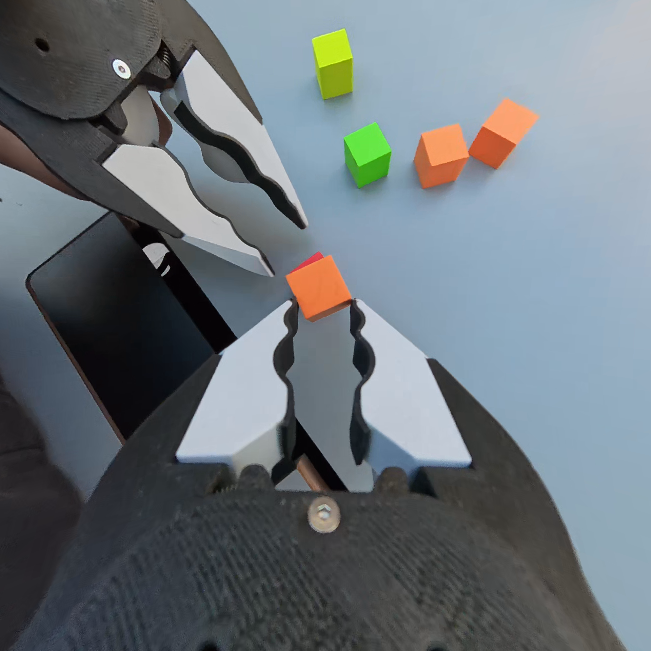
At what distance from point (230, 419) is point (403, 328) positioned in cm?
15.1

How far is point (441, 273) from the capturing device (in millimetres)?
199

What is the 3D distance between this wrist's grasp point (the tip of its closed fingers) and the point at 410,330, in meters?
0.077

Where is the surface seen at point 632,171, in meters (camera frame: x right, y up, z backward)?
(0.219, 0.110, -0.195)

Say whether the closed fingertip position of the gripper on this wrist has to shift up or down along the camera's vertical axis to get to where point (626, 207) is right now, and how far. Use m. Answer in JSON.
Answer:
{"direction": "up", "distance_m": 0.069}

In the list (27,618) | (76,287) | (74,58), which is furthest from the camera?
(76,287)

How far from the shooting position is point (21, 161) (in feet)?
0.415

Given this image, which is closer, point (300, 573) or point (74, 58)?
point (300, 573)

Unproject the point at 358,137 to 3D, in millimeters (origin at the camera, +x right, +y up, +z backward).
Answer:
(23, 131, -190)

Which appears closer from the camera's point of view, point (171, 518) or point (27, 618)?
point (171, 518)

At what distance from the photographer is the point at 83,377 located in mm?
213

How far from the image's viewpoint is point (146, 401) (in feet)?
0.679

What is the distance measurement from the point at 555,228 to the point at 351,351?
17.0 centimetres

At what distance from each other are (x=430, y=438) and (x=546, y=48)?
1.040ft

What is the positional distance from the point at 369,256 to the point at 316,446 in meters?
0.147

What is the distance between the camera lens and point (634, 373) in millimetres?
180

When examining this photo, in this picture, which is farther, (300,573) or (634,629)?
(634,629)

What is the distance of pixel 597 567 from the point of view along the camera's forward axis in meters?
0.169

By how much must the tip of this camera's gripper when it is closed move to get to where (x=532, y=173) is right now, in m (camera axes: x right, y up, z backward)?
(0.153, 0.098, -0.049)

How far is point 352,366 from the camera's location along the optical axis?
0.197 metres

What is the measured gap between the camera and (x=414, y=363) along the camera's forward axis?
91 millimetres

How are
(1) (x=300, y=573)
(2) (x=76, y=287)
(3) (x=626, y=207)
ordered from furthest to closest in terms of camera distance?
1. (2) (x=76, y=287)
2. (3) (x=626, y=207)
3. (1) (x=300, y=573)

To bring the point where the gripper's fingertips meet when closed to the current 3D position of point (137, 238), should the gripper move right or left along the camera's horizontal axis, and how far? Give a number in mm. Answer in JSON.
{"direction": "left", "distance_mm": 156}

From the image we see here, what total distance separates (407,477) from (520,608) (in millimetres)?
26

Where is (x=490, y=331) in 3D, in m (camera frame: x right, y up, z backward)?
(0.116, -0.004, -0.191)

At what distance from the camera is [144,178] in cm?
12.5

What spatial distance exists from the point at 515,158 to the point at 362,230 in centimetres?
12.5
